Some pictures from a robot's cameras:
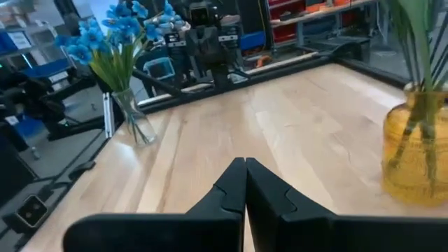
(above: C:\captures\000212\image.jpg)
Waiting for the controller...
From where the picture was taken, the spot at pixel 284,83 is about 27in away.
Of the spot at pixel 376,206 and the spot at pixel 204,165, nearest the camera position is the spot at pixel 376,206.
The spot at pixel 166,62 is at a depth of 102in.
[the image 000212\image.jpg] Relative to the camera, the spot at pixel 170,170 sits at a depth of 17in.
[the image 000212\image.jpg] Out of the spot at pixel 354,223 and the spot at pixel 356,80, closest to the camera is the spot at pixel 354,223.
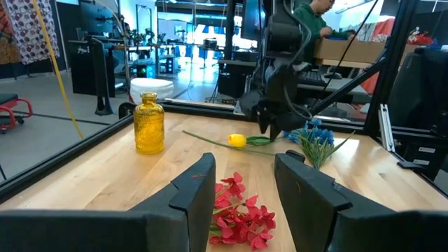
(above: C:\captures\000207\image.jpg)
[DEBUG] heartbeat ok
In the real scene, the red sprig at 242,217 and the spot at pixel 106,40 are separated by 182in, point to point.
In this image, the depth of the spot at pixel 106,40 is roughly 158in.
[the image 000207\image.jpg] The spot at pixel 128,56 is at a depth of 180in.
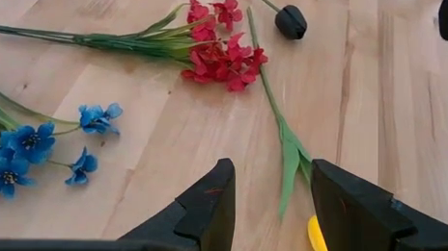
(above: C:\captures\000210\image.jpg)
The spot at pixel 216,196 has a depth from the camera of 3in.
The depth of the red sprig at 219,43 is 13in.
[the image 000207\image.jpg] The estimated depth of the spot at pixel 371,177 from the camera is 19in.
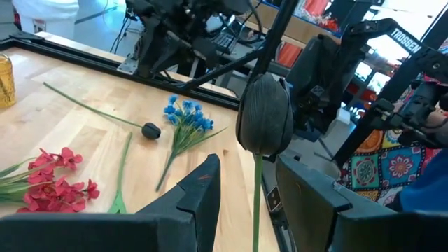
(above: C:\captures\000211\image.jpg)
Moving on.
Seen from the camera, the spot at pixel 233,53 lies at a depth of 52in.
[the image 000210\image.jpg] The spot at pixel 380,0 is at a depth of 19in.
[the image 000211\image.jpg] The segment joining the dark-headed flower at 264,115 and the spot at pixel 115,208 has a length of 13in.
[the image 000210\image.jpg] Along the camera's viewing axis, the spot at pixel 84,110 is 11in out.
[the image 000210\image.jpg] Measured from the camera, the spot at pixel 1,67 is 13in away.
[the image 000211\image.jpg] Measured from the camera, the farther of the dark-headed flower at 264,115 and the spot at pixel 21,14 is the spot at pixel 21,14.
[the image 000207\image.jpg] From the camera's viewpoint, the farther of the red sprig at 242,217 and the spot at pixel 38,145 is the spot at pixel 38,145.
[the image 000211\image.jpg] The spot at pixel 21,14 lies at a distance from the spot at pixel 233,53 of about 83in.
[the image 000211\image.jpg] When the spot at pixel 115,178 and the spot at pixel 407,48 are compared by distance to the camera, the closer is the spot at pixel 115,178.
